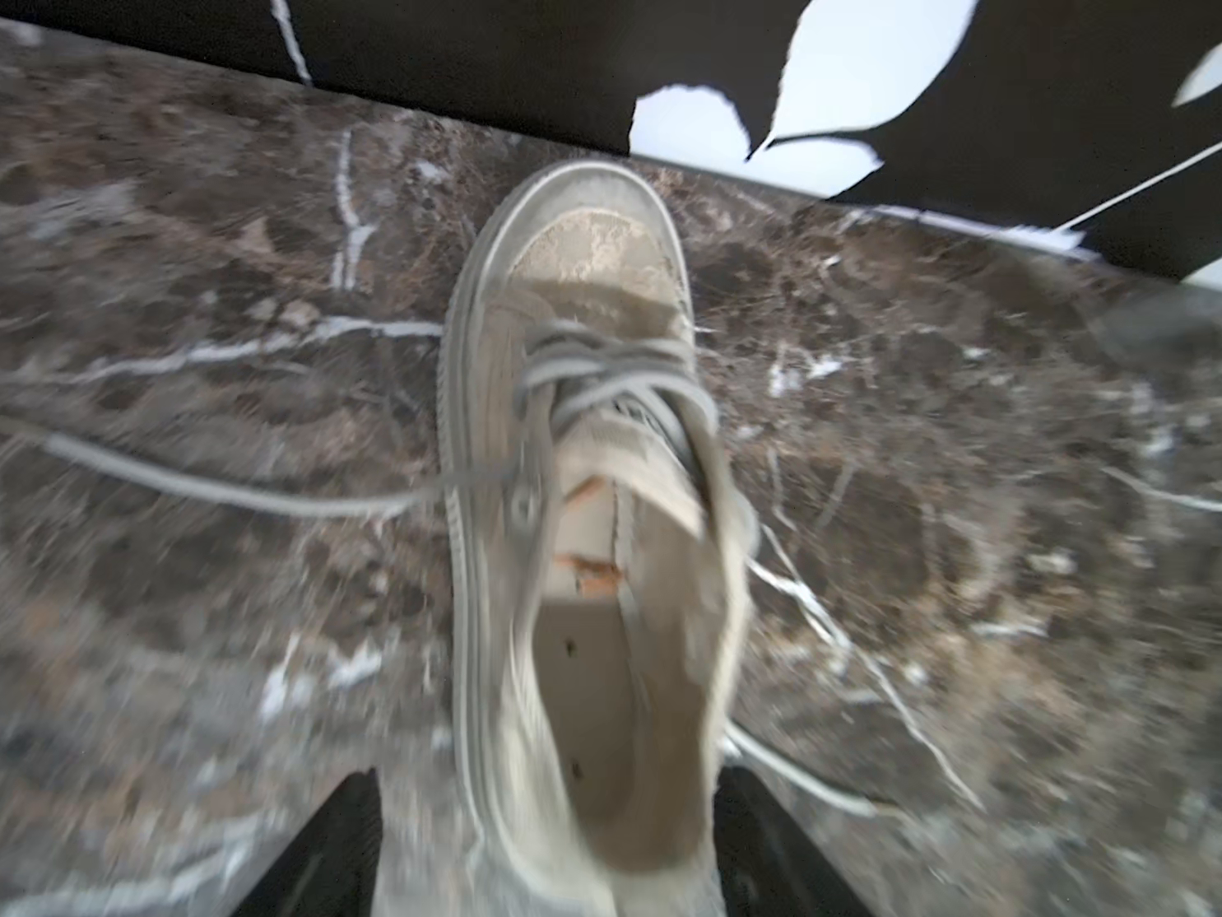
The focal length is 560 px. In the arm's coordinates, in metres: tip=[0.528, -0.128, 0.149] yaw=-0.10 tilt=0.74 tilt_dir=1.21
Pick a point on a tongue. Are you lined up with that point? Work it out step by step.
Tongue: at (611, 444)
Where the gripper would land if it went straight down: (485, 724)
Error right in the image: about 0.025 m
Error up in the image: about 0.069 m
Image right, in the arm's axes = (cos(yaw), sin(yaw)) = (cos(-0.10), sin(-0.10)) = (0.995, -0.100)
Image up, in the arm's axes = (-sin(yaw), cos(yaw)) = (0.100, 0.995)
Move = error right * image right + error up * image up = 0.025 * (0.995, -0.100) + 0.069 * (0.100, 0.995) = (0.032, 0.066) m
Goal = tip + move = (0.528, -0.128) + (0.032, 0.066) = (0.560, -0.062) m
Length of the move = sqrt(0.032^2 + 0.066^2) = 0.073 m
Lined up (within 0.02 m)? 0.073 >= 0.02, so no
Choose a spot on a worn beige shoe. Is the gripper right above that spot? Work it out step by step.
Worn beige shoe: at (605, 546)
Where the gripper would land if it went straight down: (485, 724)
Error right in the image: about 0.050 m
Error up in the image: about 0.053 m
Image right, in the arm's axes = (cos(yaw), sin(yaw)) = (cos(-0.10), sin(-0.10)) = (0.995, -0.100)
Image up, in the arm's axes = (-sin(yaw), cos(yaw)) = (0.100, 0.995)
Move = error right * image right + error up * image up = 0.050 * (0.995, -0.100) + 0.053 * (0.100, 0.995) = (0.055, 0.048) m
Goal = tip + move = (0.528, -0.128) + (0.055, 0.048) = (0.583, -0.080) m
Length of the move = sqrt(0.055^2 + 0.048^2) = 0.073 m
Lined up (within 0.02 m)? 0.073 >= 0.02, so no
